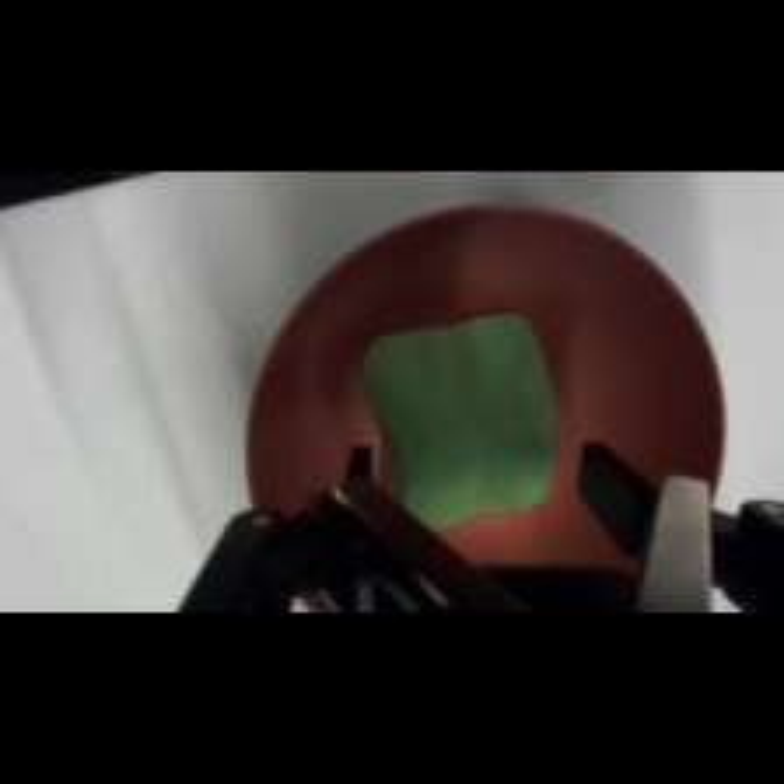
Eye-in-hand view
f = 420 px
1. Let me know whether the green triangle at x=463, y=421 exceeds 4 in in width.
No.
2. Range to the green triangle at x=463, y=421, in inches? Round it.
7 in.
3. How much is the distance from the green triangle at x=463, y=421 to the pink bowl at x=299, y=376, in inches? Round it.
3 in.
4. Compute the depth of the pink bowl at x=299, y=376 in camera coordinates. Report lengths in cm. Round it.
16 cm.
